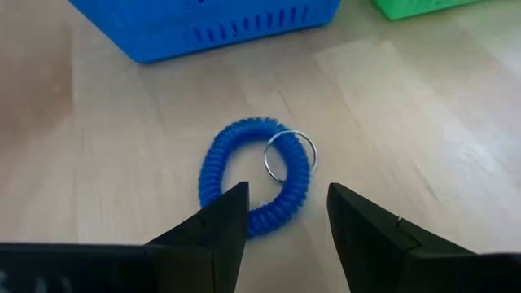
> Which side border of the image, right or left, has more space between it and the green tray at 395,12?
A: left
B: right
A: left
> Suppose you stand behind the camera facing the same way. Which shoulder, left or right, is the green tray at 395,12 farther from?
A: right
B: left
B: left
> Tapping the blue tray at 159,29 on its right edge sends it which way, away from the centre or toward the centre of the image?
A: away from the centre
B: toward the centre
A: away from the centre
